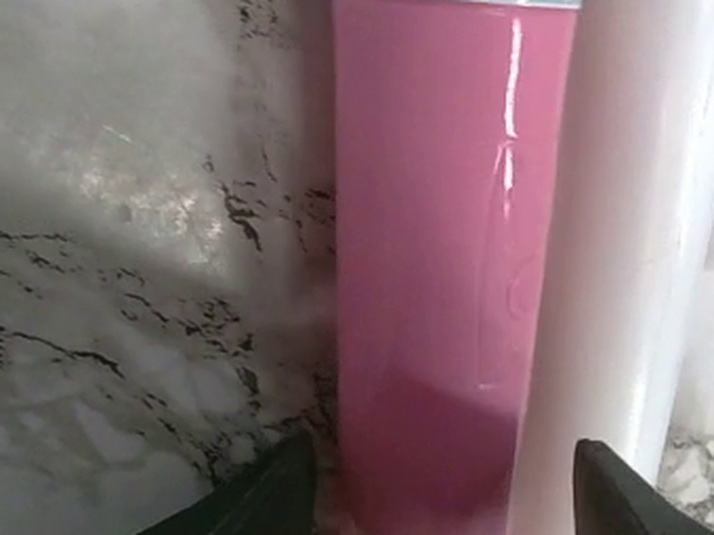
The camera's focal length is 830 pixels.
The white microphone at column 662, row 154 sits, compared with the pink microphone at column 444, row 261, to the right in the photo.
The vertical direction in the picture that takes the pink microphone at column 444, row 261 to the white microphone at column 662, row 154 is up.
